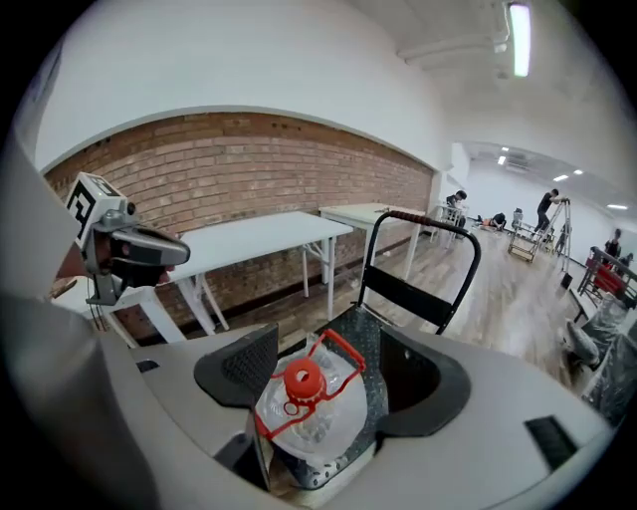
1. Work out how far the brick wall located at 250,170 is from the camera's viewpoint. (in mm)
834
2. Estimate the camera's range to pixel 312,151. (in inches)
40.2
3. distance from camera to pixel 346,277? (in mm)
1590
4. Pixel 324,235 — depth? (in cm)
63.0
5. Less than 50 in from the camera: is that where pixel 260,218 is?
yes
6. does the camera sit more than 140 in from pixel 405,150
no
